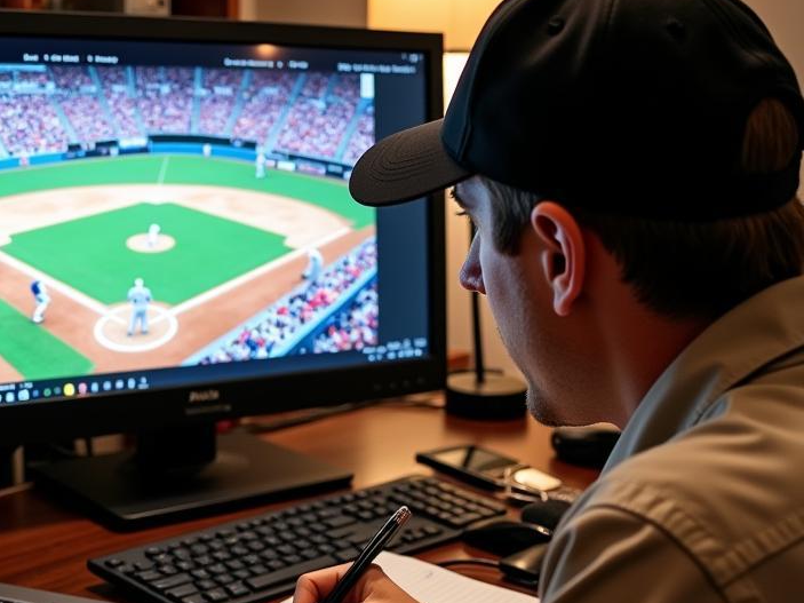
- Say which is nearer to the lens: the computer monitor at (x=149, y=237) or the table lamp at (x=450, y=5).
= computer monitor
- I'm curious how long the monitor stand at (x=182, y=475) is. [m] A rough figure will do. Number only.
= 0.3
